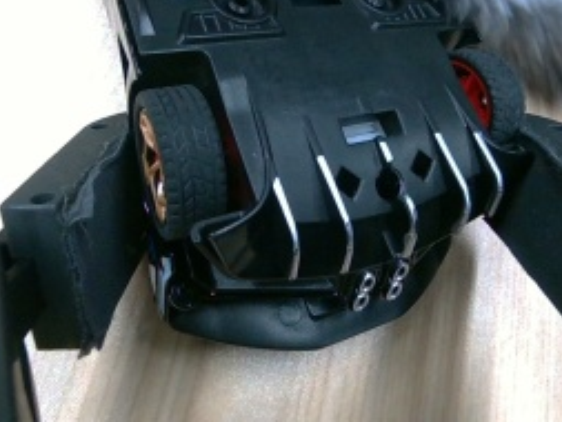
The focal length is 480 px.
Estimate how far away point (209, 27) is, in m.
0.076
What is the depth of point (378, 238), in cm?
7.0
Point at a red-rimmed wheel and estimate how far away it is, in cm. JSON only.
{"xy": [485, 74], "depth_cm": 8.1}
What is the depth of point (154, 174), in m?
0.072
